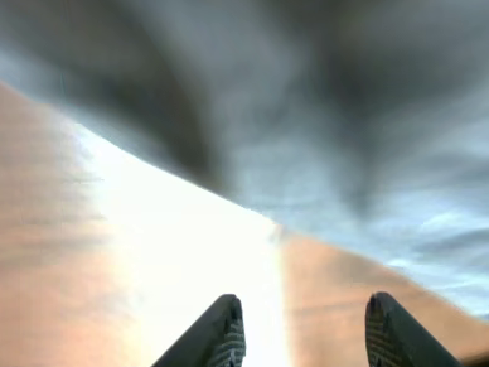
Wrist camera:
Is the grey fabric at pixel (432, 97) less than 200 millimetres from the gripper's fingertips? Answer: Yes
